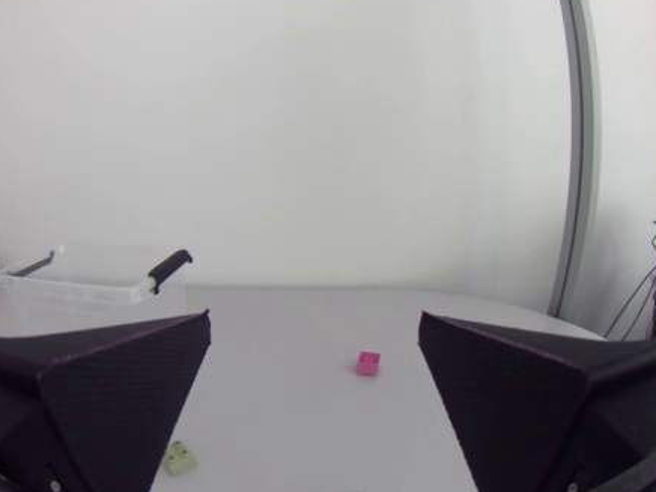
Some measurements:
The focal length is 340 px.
Q1. Can you see whether pixel (145,382) or pixel (342,394) is farther from the camera?
A1. Pixel (342,394)

Q2. Does the camera see pixel (211,400) at a greater distance than pixel (316,113)? Write 1 for yes and 0 for no.
A2. 0

Q3. How far is pixel (179,452) from me, looking through this camera, in cm?
A3. 28.6 cm

